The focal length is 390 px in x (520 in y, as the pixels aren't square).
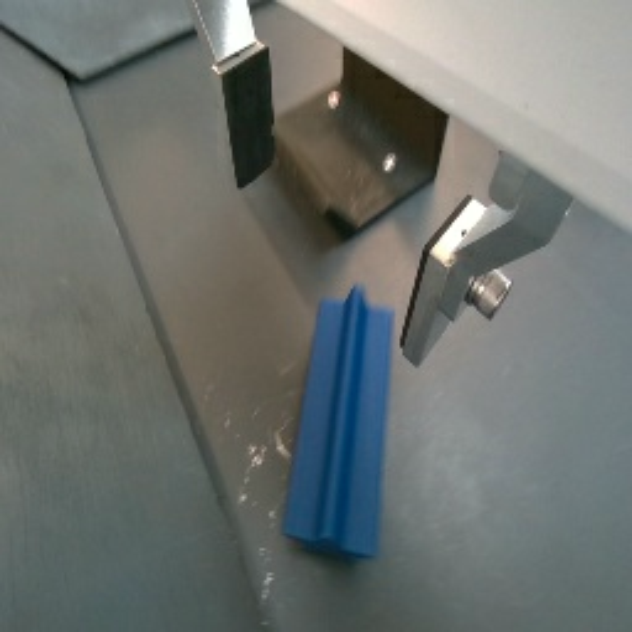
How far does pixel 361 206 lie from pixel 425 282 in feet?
0.588

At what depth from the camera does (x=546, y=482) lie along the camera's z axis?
20.4 cm

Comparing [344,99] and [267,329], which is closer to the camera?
[267,329]

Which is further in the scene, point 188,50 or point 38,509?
point 188,50

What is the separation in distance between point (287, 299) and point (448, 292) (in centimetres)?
16.2

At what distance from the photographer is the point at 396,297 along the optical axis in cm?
25.8

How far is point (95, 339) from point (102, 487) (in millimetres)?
70

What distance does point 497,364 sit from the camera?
0.768ft

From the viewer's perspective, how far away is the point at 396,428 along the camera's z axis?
0.221 m

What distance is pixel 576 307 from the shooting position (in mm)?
248

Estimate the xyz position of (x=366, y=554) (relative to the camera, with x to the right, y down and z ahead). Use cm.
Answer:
(2.6, 7.9, 17.0)

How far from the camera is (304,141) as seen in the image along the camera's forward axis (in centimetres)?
31.8

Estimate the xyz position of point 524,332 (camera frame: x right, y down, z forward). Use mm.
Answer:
(137, 8, 242)

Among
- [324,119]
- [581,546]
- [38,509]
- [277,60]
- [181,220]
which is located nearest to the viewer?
[38,509]

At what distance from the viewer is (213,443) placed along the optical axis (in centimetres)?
22.3

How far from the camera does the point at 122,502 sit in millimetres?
169

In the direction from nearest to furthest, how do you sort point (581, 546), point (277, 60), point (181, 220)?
point (581, 546), point (181, 220), point (277, 60)

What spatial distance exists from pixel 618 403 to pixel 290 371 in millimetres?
191

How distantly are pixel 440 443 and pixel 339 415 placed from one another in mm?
70

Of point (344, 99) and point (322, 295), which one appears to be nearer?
point (322, 295)

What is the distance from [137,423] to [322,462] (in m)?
0.096

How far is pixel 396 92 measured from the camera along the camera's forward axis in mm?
295

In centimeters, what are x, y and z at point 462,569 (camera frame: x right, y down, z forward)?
(7.6, 9.4, 18.9)
